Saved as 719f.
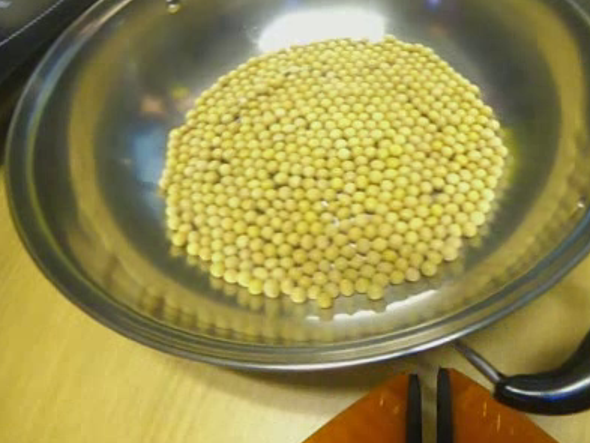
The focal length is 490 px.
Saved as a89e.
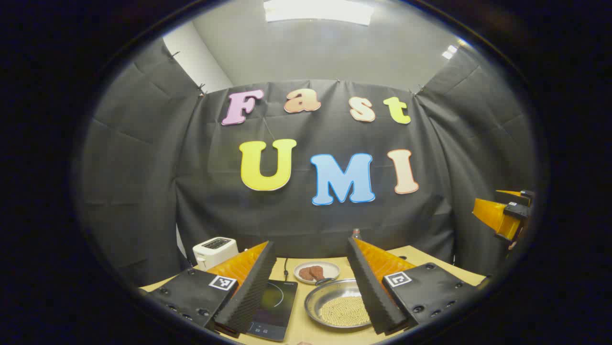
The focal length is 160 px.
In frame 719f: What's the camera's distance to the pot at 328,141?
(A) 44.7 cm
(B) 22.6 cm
(B)
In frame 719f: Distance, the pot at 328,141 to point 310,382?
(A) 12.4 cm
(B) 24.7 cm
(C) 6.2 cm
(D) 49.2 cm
(A)
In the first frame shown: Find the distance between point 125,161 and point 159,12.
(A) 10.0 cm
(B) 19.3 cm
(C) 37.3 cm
(A)
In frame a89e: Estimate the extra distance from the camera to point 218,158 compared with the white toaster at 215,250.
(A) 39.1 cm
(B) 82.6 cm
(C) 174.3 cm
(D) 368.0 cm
(A)
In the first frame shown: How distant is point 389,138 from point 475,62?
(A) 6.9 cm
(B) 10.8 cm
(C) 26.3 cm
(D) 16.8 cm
(A)
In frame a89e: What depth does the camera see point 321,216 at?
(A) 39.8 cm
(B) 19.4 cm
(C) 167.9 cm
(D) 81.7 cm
(D)
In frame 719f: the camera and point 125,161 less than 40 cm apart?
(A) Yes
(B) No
(A)
